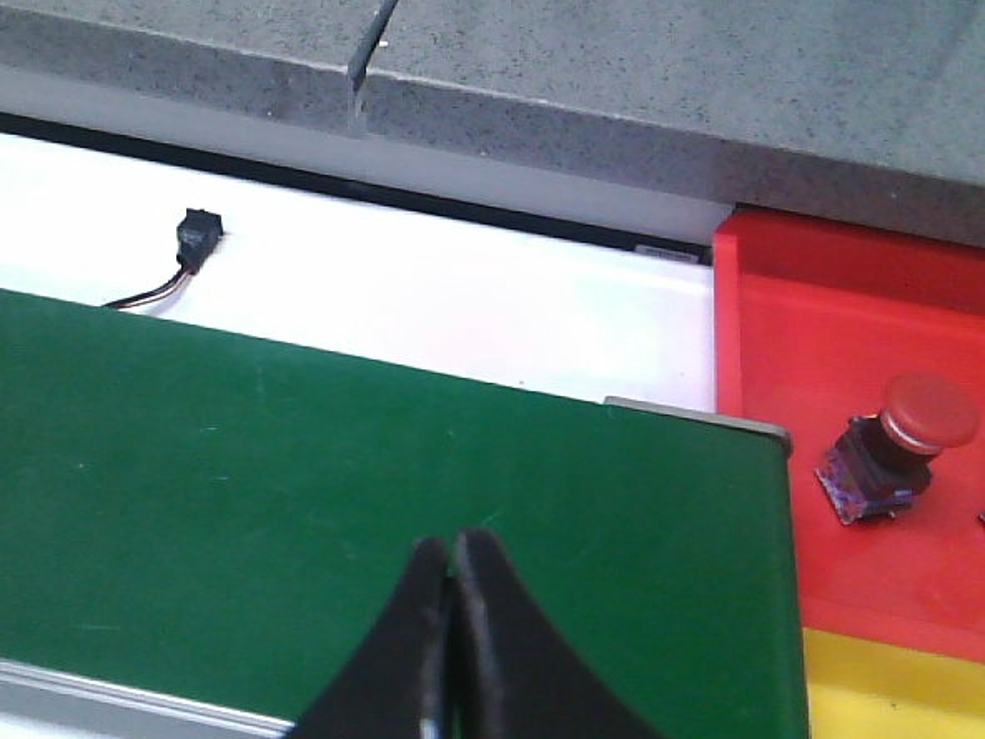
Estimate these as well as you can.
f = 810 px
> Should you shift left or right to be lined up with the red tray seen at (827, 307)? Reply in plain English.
Aligning the TCP with the red tray seen at (827, 307) requires a shift to the right.
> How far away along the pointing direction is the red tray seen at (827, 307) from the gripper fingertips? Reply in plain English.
Moving straight along its axis, the tool tip reaches the level of the red tray seen at (827, 307) after 36.4 centimeters.
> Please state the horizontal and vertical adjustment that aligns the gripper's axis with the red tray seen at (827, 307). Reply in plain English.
In the gripper's own frame, pointing the fingers straight at the red tray seen at (827, 307) calls for a shift of 22.2 centimeters to the right and 6.0 centimeters down.
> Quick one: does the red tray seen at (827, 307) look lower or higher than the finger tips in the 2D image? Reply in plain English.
In the 2D image, the red tray seen at (827, 307) appears higher than the finger tips.
